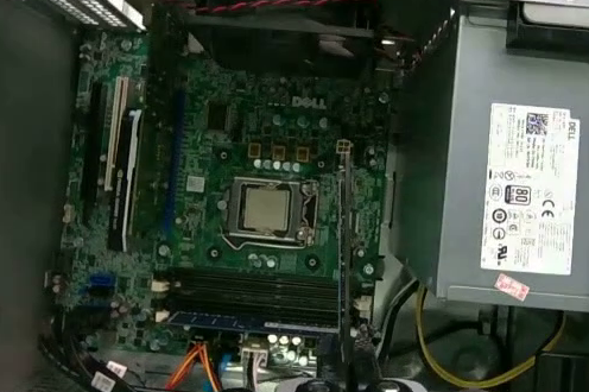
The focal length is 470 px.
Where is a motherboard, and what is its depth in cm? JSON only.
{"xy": [202, 209], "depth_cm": 36.3}
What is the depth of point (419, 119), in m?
0.296
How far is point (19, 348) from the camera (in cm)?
32.4
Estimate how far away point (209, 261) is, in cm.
36.2
